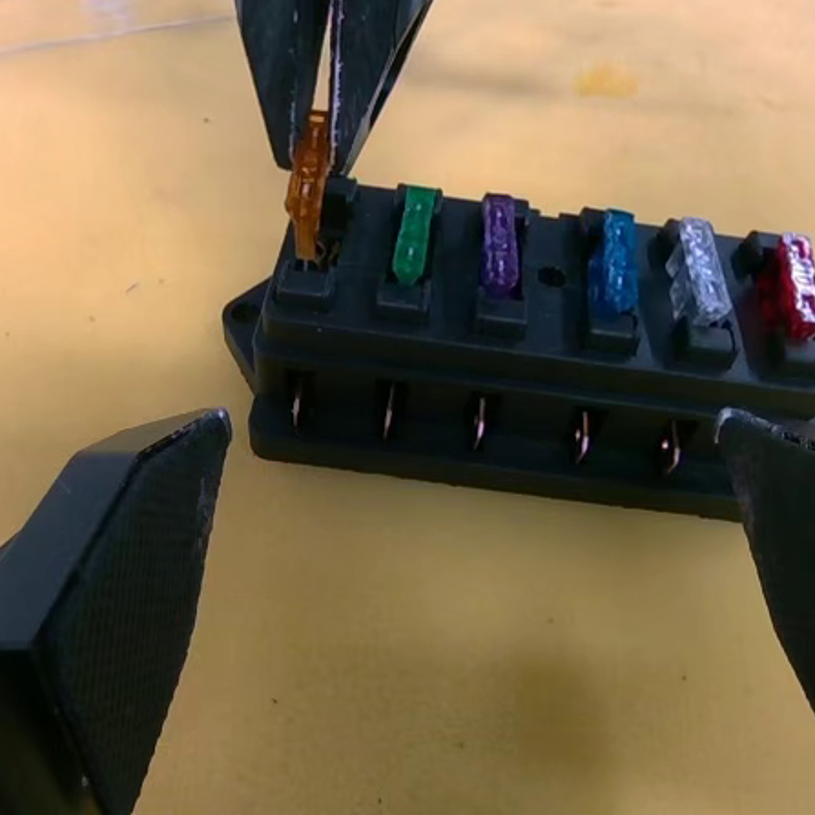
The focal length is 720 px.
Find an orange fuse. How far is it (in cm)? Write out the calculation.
Position in the image: (307, 188)
Endpoints: (297, 257), (317, 110)
Apparent size = √((317 - 297)² + (257 - 110)²) = 148 px
Real size ≈ 2.3 cm
Distance from the camera = focal length × real size / apparent size = 720 × 2.3 / 148 = 11.2 cm
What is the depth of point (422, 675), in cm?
10.7
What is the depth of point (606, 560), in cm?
12.2
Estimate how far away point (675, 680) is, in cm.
10.8
